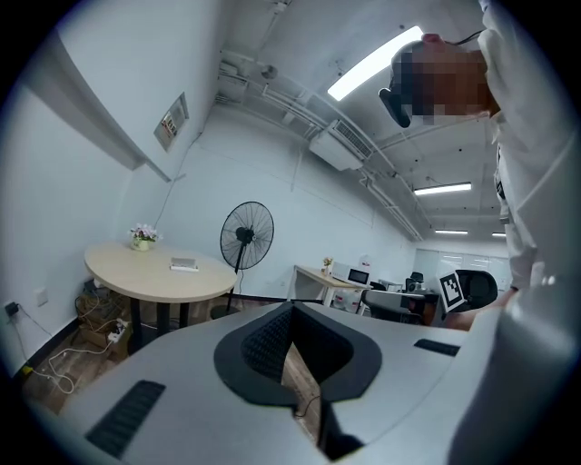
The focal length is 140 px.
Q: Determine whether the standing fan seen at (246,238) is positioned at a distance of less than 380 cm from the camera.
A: yes
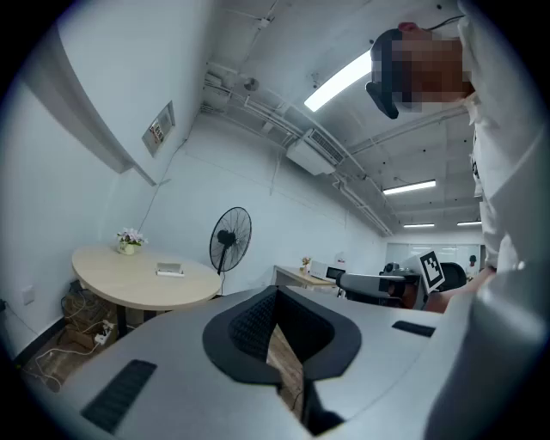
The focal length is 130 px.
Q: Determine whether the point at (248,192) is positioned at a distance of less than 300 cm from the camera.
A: yes
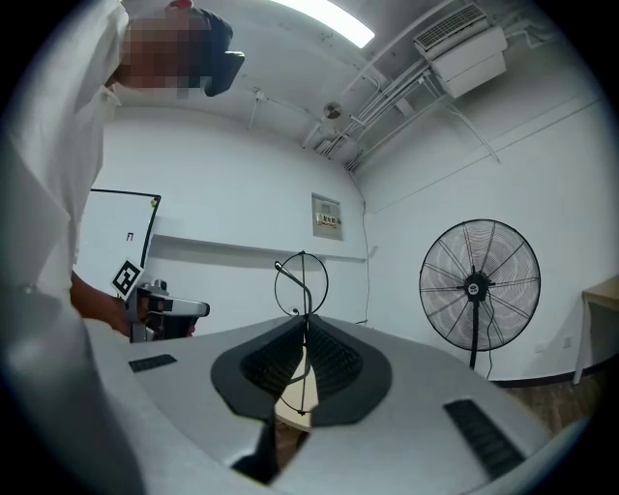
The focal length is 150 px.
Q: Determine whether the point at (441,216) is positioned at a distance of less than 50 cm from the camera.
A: no
